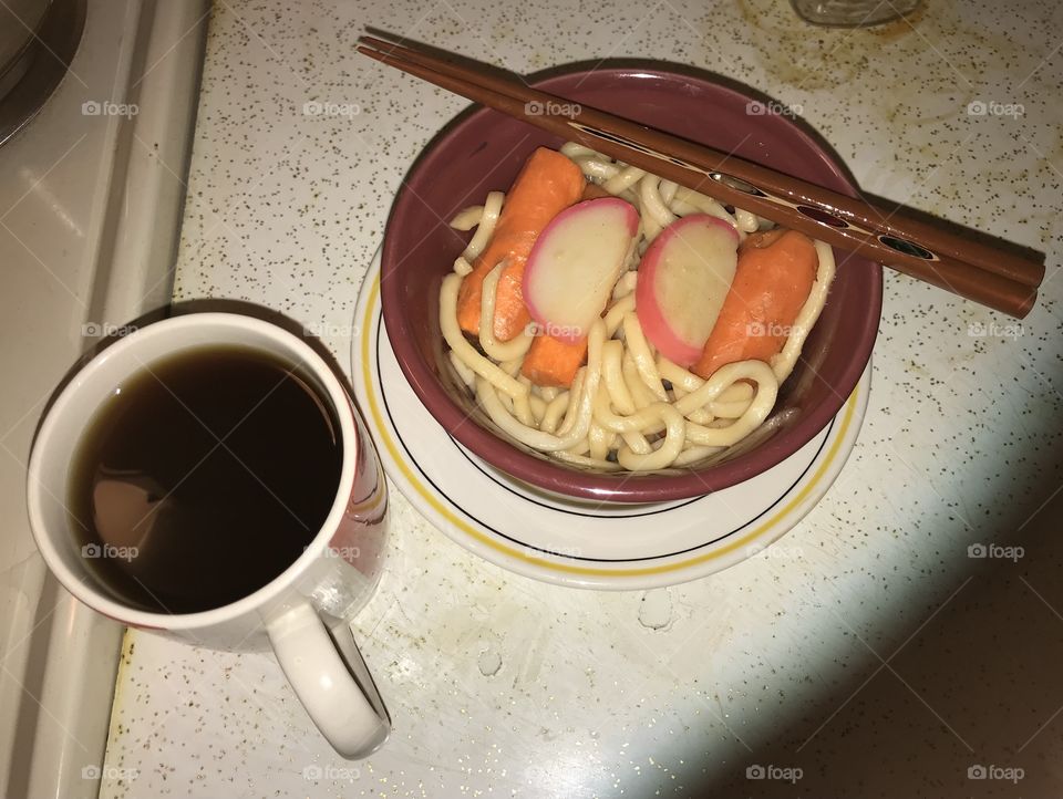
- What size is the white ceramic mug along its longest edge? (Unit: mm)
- 128 mm
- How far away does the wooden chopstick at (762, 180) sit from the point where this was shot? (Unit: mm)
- 298 mm
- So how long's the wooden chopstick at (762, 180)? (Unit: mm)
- 221 mm
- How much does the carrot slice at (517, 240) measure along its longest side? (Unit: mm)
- 65 mm
